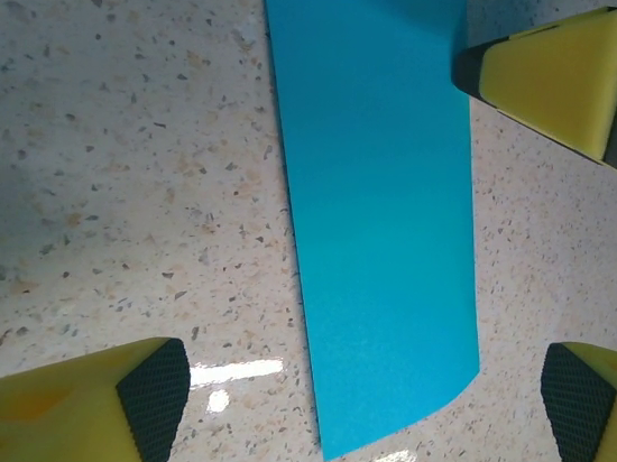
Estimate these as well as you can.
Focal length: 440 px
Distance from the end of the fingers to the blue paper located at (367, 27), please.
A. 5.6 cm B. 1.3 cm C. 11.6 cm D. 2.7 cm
C. 11.6 cm
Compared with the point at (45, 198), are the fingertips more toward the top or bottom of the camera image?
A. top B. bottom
B. bottom
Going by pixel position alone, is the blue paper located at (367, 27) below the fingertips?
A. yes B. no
B. no
